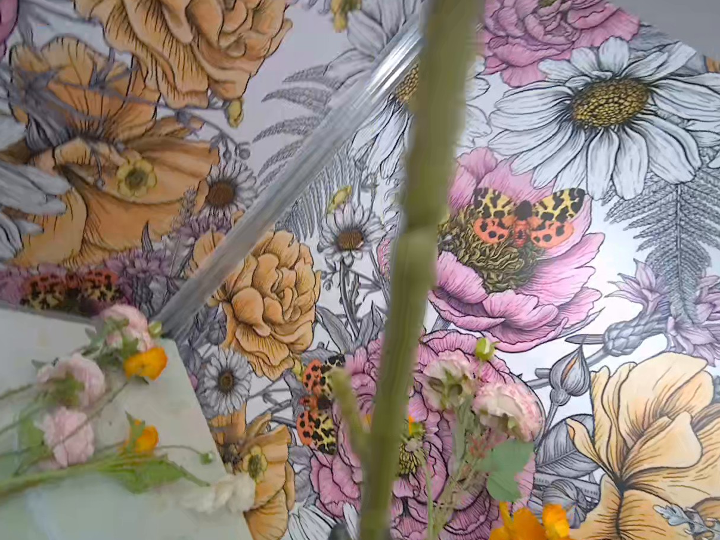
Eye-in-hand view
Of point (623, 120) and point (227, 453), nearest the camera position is point (623, 120).
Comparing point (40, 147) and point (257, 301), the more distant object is point (257, 301).
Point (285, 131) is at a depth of 0.752 m.
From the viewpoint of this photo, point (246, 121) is 0.699 m away.
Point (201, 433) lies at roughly 0.711 m from the camera.
